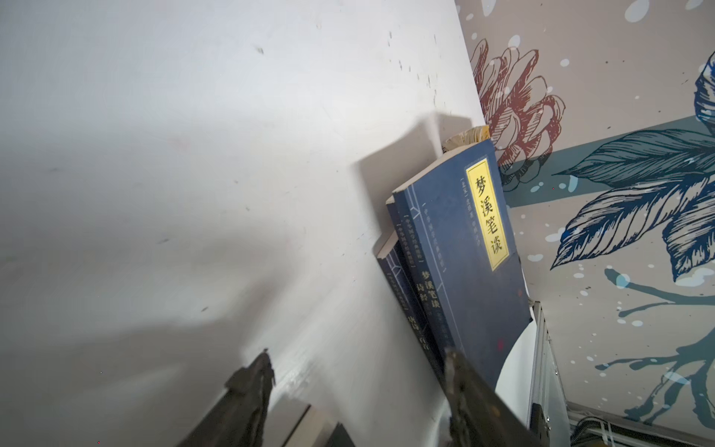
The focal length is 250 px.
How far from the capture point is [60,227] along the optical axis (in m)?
0.070

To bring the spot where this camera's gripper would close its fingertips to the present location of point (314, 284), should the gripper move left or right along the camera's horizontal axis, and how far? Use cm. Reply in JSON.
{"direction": "left", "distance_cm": 2.2}

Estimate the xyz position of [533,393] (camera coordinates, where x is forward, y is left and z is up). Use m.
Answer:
(0.412, -0.292, -0.268)

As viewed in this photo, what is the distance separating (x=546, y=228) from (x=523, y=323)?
1.109ft

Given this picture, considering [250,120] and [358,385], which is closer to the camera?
[250,120]

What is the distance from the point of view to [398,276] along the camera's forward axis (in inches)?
6.80

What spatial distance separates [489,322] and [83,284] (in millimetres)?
248

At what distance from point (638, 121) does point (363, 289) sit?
1.682 ft

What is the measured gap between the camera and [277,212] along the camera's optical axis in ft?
0.392

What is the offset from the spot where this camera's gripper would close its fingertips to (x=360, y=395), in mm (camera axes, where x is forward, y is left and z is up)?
(49, -3, -44)

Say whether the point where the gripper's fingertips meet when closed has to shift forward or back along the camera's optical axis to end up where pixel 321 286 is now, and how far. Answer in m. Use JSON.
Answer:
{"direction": "forward", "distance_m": 0.038}

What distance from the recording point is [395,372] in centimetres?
16.9

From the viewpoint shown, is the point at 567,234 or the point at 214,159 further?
the point at 567,234

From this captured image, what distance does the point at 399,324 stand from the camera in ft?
0.592

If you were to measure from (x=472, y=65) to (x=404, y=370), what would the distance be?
52.0cm

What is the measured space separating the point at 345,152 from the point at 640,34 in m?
0.490

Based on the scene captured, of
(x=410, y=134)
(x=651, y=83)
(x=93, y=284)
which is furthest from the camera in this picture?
(x=651, y=83)

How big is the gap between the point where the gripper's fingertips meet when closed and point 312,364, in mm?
39

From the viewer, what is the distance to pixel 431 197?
0.174m

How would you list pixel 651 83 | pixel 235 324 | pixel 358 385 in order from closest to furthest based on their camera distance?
pixel 235 324 < pixel 358 385 < pixel 651 83

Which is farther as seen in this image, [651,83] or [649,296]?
[649,296]

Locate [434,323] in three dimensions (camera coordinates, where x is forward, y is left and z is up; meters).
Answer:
(0.182, -0.057, -0.071)

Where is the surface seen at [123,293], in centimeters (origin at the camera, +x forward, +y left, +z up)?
(7.7, 7.2, -2.1)

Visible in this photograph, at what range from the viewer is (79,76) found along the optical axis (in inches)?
3.01

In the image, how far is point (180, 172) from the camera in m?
0.092

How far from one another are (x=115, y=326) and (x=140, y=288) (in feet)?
0.037

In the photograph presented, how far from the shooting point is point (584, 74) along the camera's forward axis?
0.394 metres
